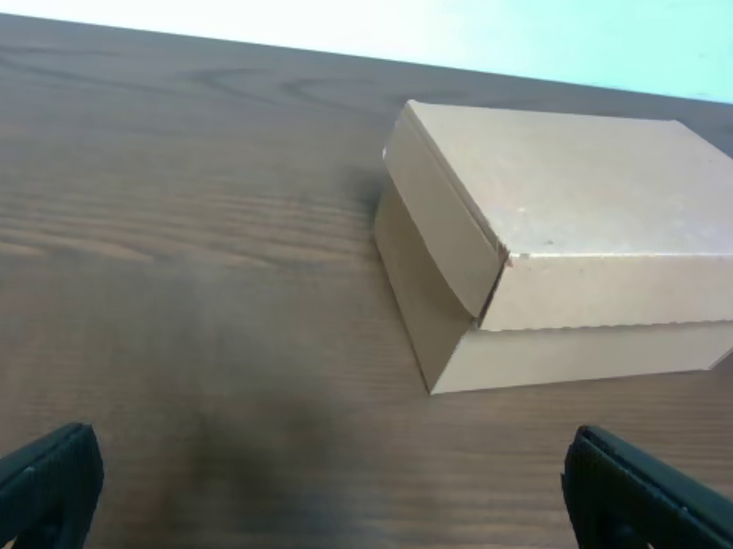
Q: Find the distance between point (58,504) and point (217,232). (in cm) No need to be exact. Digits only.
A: 26
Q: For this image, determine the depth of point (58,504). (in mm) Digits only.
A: 79
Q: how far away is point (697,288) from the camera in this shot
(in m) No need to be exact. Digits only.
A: 0.24
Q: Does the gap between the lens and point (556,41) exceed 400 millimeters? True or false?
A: True.
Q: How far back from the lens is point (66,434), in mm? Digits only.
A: 83
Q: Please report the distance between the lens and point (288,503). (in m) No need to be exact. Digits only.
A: 0.22
